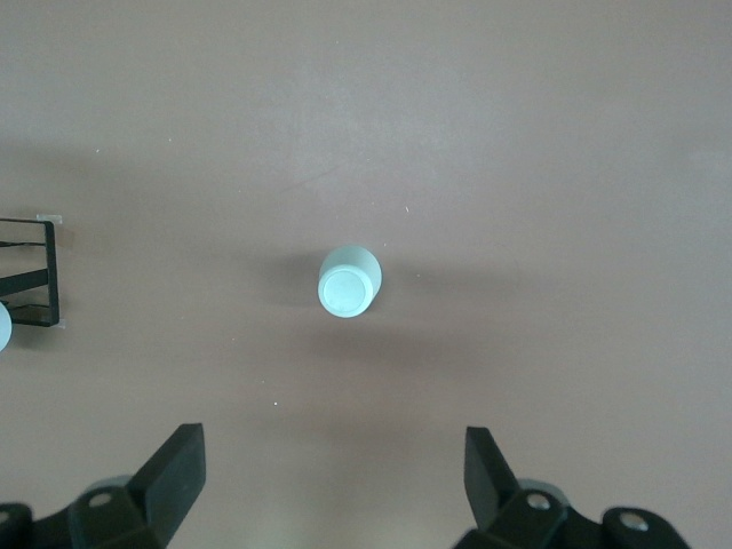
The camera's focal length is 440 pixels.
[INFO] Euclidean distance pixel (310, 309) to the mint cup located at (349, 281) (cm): 11
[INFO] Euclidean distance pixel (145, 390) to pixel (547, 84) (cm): 61
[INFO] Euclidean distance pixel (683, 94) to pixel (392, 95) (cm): 32
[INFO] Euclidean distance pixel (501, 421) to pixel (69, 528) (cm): 54
